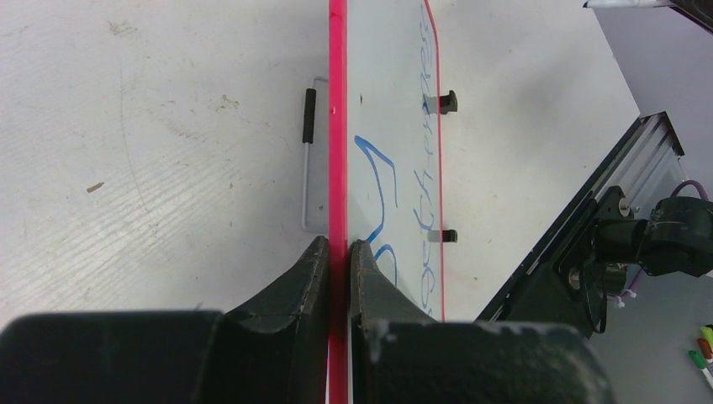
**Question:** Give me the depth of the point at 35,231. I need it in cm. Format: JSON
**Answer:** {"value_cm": 25.9}

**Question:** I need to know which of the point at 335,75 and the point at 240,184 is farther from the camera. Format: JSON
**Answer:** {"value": "point at 240,184"}

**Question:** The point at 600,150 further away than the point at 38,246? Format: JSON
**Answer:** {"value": true}

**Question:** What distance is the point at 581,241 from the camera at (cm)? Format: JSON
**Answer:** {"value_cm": 51.6}

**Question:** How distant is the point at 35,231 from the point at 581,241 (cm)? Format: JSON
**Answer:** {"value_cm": 61.2}

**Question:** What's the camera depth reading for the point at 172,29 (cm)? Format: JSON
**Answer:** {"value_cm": 30.7}

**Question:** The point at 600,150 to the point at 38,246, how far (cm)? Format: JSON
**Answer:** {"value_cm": 69.5}

